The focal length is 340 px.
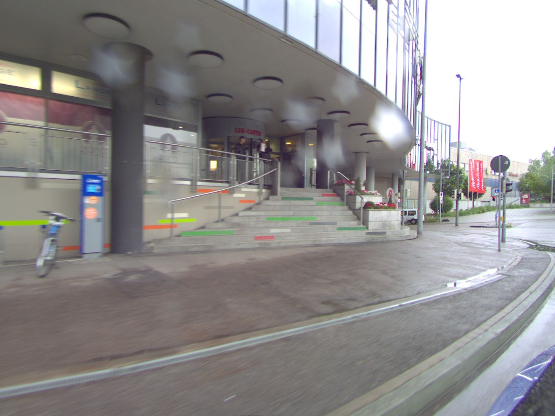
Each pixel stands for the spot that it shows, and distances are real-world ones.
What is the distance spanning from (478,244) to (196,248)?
36.4 feet

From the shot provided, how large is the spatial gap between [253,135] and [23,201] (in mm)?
10126

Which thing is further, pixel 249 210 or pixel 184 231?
pixel 249 210

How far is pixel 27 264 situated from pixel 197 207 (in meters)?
4.60

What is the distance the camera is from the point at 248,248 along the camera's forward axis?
972cm

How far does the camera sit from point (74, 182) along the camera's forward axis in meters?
7.73

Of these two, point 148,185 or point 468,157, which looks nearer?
point 148,185

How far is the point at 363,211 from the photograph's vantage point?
13489mm

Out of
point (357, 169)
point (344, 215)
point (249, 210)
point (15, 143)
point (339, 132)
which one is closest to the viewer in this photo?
point (15, 143)

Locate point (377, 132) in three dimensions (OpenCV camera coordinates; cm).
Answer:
(530, -391, 1882)

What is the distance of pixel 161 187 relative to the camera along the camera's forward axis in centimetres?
926

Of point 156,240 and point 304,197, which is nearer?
point 156,240

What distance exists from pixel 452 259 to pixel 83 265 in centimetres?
887

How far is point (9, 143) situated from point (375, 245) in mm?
10923

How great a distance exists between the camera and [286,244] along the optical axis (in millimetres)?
10488

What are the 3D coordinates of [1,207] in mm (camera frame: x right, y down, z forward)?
(-5801, -14, 6826)

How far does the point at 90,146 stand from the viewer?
9.84m

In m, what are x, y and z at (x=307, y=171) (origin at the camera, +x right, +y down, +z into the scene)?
(1.61, -1.91, 18.96)

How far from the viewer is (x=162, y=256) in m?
8.18

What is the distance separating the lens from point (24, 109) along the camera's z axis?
8782 millimetres

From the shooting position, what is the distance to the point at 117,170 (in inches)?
319

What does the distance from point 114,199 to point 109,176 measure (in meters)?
0.55

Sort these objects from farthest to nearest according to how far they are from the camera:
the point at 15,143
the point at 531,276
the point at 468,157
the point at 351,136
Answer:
1. the point at 468,157
2. the point at 351,136
3. the point at 15,143
4. the point at 531,276
